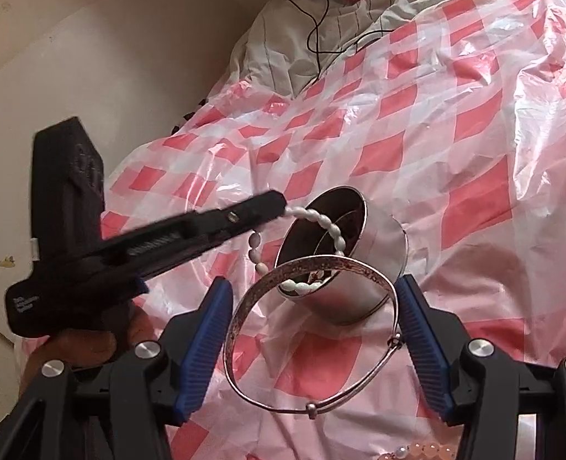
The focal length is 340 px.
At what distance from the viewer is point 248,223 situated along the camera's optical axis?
0.20m

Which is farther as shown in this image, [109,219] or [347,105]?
[109,219]

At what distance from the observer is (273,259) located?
1.170ft

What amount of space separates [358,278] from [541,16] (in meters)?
0.35

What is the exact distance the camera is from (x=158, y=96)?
86.7 centimetres

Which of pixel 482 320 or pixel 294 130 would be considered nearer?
pixel 482 320

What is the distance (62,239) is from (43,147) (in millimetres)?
55

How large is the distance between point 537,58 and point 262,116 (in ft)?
1.88

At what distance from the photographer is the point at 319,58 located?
29.51 inches

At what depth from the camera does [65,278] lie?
0.443ft

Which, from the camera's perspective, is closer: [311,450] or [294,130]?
[311,450]

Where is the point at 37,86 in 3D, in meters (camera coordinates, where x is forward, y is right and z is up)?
(0.646, -0.644, 0.344)

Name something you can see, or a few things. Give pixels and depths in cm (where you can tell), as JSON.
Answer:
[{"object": "pink-and-pearl bracelet", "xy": [423, 456]}, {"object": "black cable", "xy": [312, 12]}, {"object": "tin", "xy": [382, 248], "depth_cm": 22.1}, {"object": "white bead bracelet", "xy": [323, 222]}, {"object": "silver bangle", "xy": [257, 387]}, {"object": "red-checked plastic sheet", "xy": [561, 139], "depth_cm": 14.9}]

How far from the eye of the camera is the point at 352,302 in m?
0.23

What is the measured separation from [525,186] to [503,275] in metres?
0.05

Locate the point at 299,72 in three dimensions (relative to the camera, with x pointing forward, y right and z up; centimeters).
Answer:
(75.5, 3.5, 37.7)

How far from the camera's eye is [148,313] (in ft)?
1.32

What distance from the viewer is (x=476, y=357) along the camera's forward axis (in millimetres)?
67
